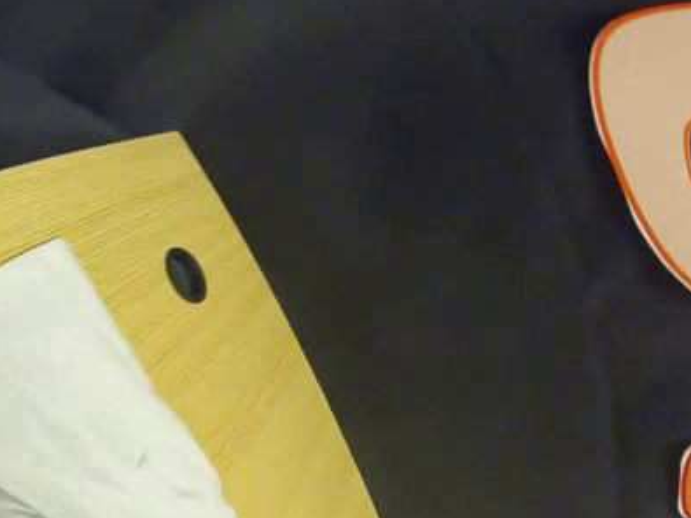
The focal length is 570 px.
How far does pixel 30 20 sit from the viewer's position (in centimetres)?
43.1

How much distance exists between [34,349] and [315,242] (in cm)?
34.5

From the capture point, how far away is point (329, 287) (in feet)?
2.01

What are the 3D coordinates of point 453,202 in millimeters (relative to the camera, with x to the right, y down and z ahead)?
(106, -63, 531)

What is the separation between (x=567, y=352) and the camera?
536 mm

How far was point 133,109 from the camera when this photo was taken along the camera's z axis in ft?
1.79

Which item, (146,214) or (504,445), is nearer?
(146,214)

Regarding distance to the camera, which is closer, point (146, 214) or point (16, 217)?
point (16, 217)

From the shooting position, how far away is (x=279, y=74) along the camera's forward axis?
52.1 centimetres

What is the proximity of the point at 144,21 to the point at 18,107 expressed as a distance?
0.16 m

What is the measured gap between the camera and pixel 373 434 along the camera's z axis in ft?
2.21

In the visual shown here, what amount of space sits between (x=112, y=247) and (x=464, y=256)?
0.33 meters

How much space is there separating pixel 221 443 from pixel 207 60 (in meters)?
0.41

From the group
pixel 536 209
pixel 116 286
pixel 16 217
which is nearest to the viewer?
pixel 16 217

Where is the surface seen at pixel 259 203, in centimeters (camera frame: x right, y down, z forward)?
(-8.9, -6.7, 59.6)

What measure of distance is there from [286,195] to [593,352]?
1.183 feet

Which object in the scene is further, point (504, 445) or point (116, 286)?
point (504, 445)

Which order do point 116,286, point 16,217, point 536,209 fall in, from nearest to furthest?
point 16,217, point 116,286, point 536,209

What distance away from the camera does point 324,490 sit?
59.9 centimetres

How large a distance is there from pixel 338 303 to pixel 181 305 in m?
0.19

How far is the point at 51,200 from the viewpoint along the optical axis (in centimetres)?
38.4

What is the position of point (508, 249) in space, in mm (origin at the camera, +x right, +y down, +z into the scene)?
(159, -17, 529)

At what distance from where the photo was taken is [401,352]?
613 mm
